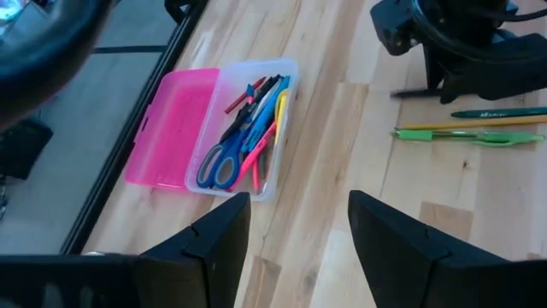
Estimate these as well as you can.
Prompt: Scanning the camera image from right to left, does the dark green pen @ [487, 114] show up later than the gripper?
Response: No

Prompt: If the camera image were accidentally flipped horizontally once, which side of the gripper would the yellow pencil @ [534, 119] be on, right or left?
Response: Left

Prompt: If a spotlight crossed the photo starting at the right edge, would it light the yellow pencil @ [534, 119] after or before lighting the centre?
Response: Before

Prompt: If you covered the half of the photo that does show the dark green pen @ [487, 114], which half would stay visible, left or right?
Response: Left

